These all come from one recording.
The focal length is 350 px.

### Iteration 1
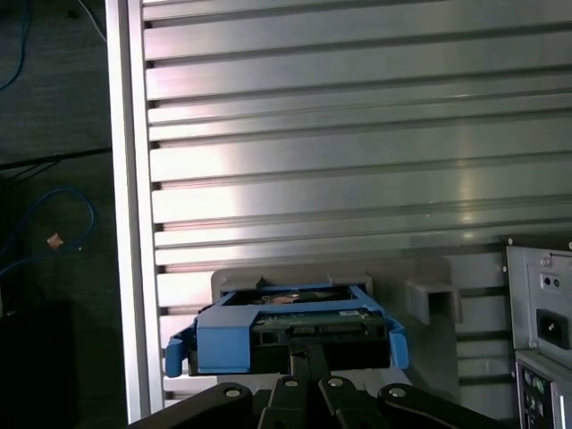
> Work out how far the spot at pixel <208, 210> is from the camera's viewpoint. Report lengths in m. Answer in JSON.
{"result_m": 0.335}

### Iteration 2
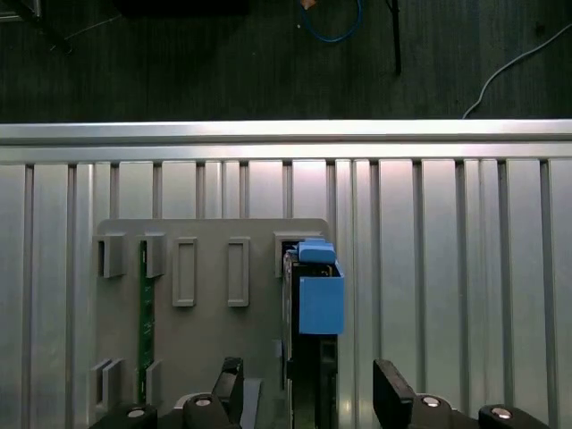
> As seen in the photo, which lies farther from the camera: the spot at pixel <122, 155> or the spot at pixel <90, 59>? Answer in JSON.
{"result": "spot at pixel <90, 59>"}
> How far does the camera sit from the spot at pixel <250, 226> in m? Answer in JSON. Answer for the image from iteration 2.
{"result_m": 0.315}

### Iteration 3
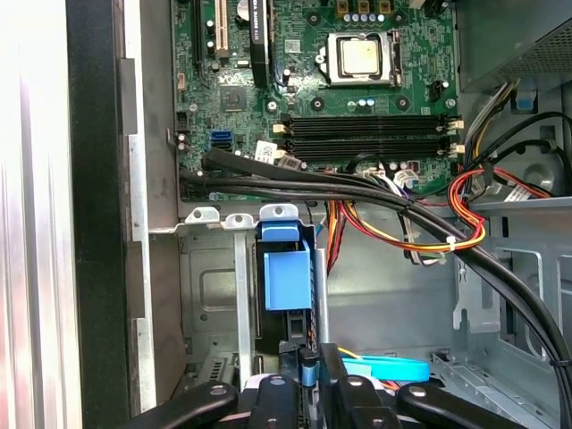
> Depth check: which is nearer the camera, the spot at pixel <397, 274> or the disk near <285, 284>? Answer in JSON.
{"result": "disk near <285, 284>"}
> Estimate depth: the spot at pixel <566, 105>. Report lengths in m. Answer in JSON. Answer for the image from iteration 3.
{"result_m": 0.324}
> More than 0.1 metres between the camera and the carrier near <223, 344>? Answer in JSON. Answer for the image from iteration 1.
{"result": true}
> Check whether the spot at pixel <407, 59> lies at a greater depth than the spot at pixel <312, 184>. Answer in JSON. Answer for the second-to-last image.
{"result": true}
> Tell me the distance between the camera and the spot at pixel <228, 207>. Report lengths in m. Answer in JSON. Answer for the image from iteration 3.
{"result_m": 0.302}
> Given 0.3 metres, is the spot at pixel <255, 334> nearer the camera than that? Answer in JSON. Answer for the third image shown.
{"result": true}
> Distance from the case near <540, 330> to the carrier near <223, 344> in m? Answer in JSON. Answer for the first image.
{"result_m": 0.270}
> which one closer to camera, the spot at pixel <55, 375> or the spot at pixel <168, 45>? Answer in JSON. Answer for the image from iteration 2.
{"result": "spot at pixel <55, 375>"}
